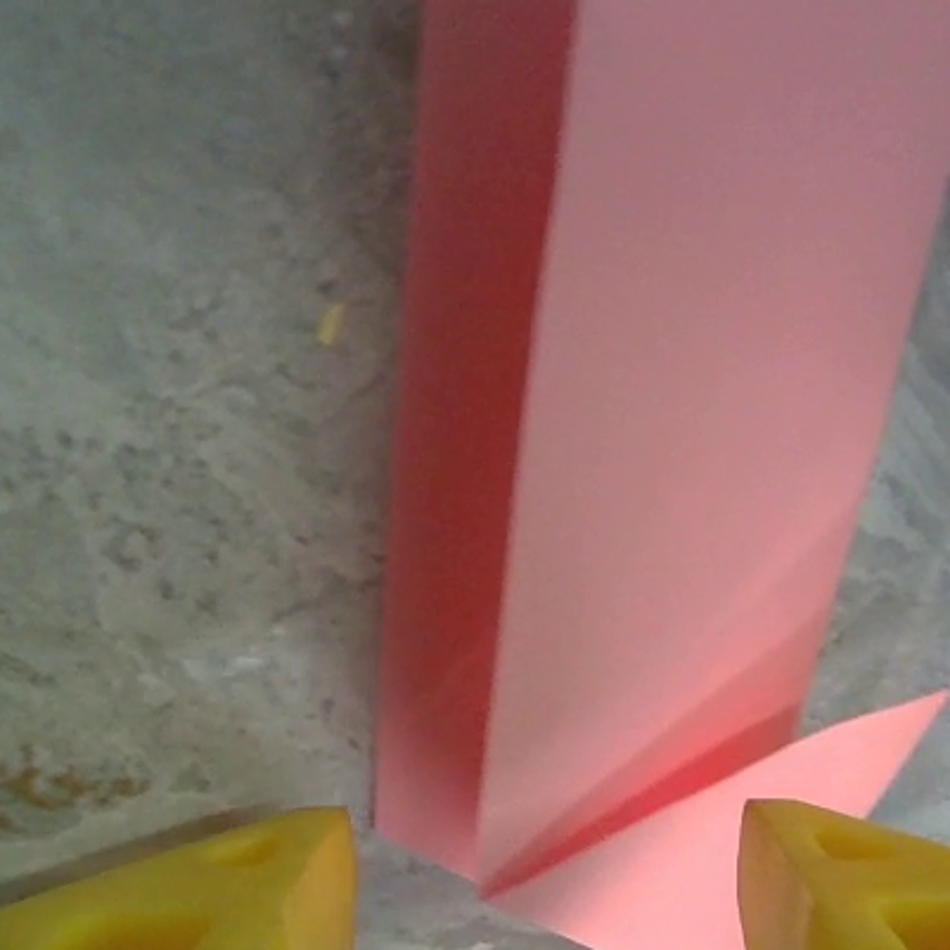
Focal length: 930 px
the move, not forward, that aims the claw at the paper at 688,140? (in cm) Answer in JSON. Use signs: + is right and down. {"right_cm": 1.4, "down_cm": -6.4}
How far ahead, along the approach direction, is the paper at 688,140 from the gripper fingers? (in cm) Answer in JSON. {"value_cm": 3.1}
